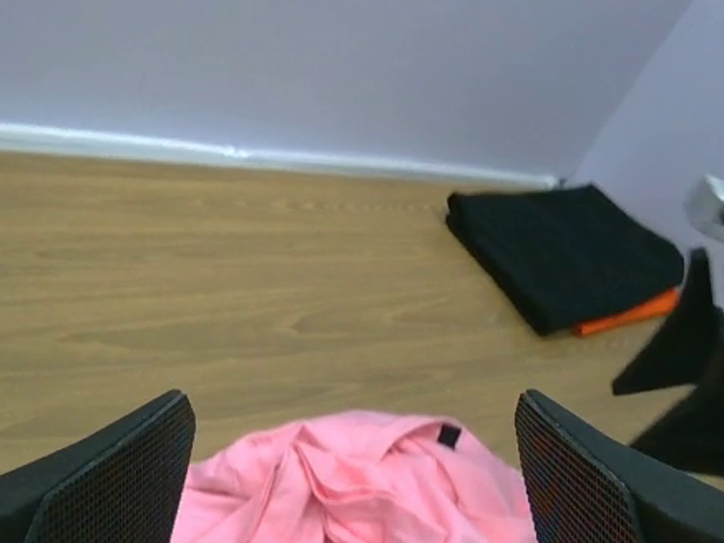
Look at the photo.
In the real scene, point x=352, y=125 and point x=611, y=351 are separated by 0.411 m, point to point.
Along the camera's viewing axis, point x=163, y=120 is 0.711 m out.
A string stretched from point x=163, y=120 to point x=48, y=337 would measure 0.308 m.
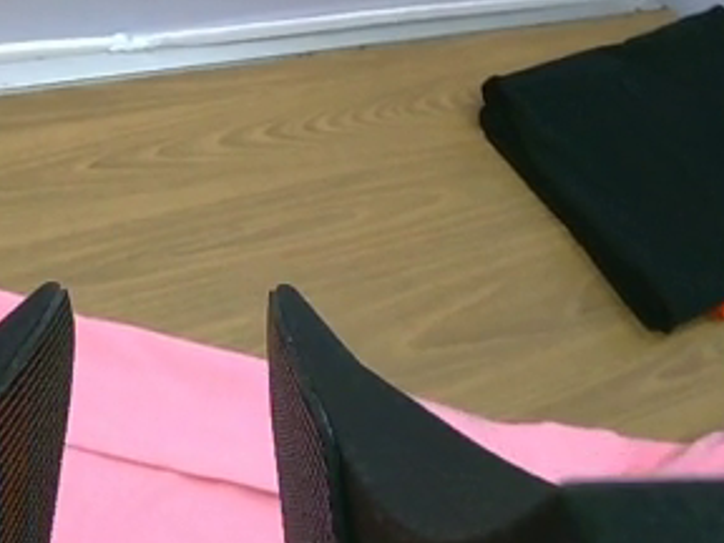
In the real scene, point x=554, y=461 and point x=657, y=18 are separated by 0.513 m, point to point.
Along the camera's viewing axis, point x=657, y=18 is 0.946 m out.
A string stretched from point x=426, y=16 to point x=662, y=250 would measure 0.267 m.
